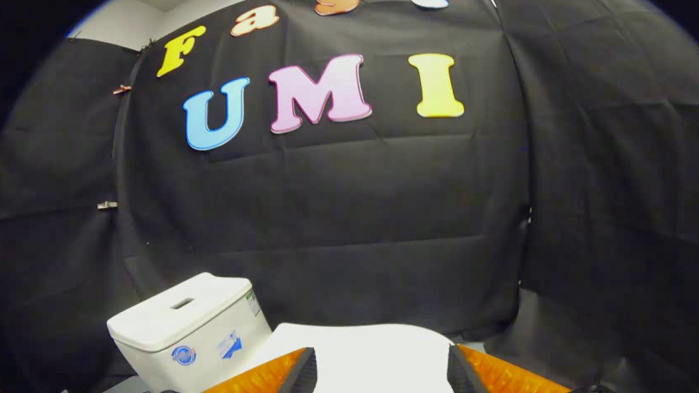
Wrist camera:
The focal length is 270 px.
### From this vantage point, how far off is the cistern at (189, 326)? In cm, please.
39.4 centimeters

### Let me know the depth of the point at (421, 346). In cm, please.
49.7 centimeters

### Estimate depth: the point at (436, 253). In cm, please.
93.9 centimeters

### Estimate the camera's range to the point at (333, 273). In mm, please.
991 millimeters

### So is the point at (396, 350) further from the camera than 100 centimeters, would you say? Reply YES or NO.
NO

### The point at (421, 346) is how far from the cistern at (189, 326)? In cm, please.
50.4 centimeters

